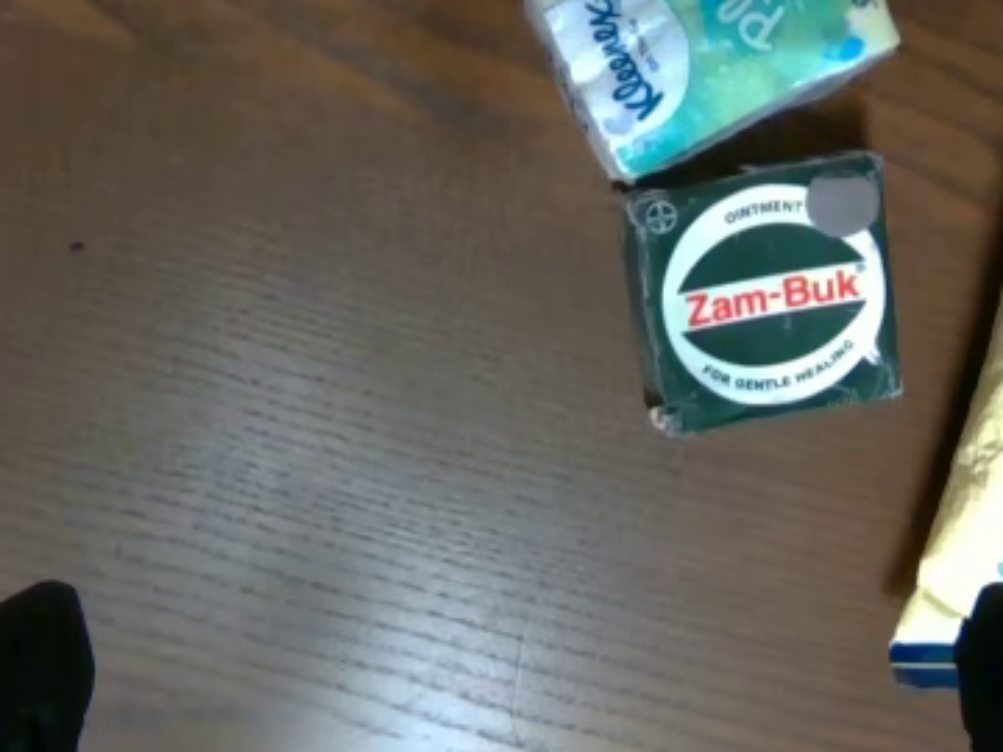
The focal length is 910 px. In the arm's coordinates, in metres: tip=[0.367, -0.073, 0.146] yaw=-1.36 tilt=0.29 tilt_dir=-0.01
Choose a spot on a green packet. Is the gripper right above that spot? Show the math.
Green packet: pixel (711, 15)
Spot straight below the gripper: (477, 343)
Error right in the picture ≈ 0.052 m
Error up in the picture ≈ 0.083 m
Picture right, in the arm's axes = (cos(yaw), sin(yaw)) = (cos(-1.36), sin(-1.36)) = (0.209, -0.978)
Picture up, in the arm's axes = (-sin(yaw), cos(yaw)) = (0.978, 0.209)
Move = error right × picture right + error up × picture up = 0.052 × (0.209, -0.978) + 0.083 × (0.978, 0.209) = (0.092, -0.034) m
Target = tip + move = (0.367, -0.073) + (0.092, -0.034) = (0.459, -0.107) m
Distance to move = √(0.092² + (-0.034)²) = 0.098 m
Lined up (within 0.02 m)? 0.098 ≥ 0.02, so no
